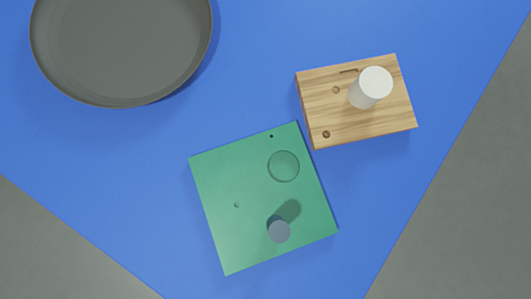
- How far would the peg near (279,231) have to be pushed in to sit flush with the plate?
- 0.049m
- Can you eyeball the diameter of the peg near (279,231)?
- 0.021m
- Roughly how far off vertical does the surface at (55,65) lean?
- 53 degrees
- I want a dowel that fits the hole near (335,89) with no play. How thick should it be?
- 0.010m
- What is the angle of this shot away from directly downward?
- 9 degrees
